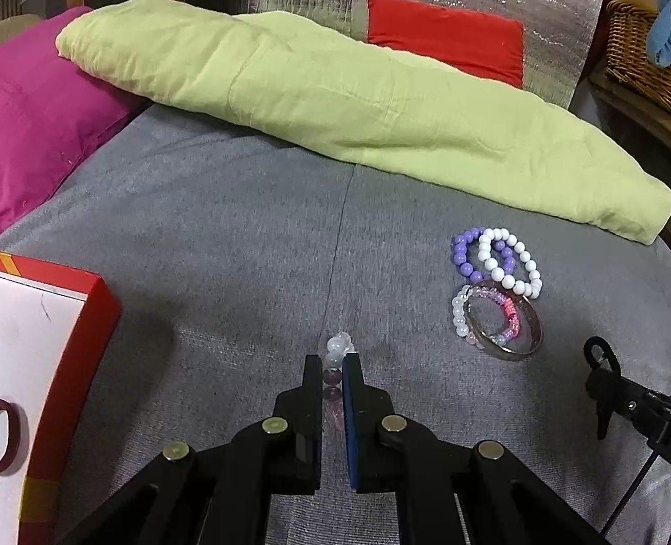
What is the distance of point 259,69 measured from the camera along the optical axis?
0.25 m

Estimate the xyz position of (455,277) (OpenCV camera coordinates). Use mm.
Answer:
(86, 3, 214)

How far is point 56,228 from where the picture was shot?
0.20 m

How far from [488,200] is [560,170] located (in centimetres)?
11.7

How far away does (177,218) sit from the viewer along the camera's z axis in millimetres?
224

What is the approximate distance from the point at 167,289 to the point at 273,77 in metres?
0.21

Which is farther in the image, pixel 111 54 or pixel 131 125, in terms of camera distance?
pixel 131 125

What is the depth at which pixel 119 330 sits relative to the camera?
153mm

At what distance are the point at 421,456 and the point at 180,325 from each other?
0.488 ft

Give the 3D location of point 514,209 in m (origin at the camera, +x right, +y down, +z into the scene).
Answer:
(0.195, -0.070, 0.299)

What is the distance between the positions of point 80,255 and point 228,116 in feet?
0.64

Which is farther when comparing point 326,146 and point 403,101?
point 326,146

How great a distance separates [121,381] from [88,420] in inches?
1.21

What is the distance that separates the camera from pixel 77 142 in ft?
0.84

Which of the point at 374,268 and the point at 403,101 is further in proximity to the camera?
the point at 403,101

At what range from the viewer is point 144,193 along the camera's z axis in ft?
0.79

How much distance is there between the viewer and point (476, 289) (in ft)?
0.67

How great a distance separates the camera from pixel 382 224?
0.795 feet

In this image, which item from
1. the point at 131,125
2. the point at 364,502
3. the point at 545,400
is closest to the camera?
the point at 364,502

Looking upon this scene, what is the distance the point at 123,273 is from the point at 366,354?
0.17 m

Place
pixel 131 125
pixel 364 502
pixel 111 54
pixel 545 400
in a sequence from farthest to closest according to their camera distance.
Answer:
pixel 131 125 > pixel 111 54 > pixel 545 400 > pixel 364 502

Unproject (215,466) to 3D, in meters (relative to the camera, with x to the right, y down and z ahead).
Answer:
(-0.031, 0.050, 0.066)

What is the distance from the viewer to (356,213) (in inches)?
9.79
